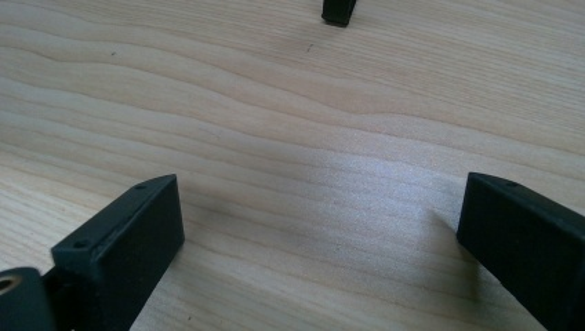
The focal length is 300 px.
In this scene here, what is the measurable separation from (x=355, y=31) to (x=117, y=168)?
72mm

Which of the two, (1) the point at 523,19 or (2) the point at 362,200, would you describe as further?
(1) the point at 523,19

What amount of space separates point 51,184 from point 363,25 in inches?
3.54

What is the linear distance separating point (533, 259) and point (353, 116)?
4.5 cm

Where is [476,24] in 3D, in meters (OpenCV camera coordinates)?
(0.053, -0.041, 0.086)

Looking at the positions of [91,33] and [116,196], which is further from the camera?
[91,33]

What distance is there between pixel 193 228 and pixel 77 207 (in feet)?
0.09

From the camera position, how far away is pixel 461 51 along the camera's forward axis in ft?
0.27

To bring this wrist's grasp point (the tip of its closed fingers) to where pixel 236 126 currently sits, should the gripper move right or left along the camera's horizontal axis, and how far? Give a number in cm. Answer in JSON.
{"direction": "left", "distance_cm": 2.2}

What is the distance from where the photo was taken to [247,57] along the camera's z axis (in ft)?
0.27

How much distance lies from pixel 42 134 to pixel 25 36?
3.6cm

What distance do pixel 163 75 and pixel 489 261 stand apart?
85 millimetres

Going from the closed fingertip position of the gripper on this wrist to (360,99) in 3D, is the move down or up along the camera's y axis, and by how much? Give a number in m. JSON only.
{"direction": "up", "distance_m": 0.023}

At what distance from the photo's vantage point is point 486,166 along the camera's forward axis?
0.07 meters

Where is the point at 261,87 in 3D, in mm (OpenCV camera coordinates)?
(-8, -20, 78)

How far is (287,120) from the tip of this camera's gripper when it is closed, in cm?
4.3

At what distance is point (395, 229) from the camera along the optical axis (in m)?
0.06

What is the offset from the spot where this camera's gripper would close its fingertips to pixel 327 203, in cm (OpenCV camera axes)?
(-0.1, 0.2, -4.6)

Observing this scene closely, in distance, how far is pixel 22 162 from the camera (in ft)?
0.23

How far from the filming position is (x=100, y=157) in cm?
7.1

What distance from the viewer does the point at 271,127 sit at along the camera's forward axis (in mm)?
74

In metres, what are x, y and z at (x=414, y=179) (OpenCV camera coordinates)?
(0.028, 0.003, 0.068)

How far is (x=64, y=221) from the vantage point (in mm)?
65

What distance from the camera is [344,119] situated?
7.4 cm
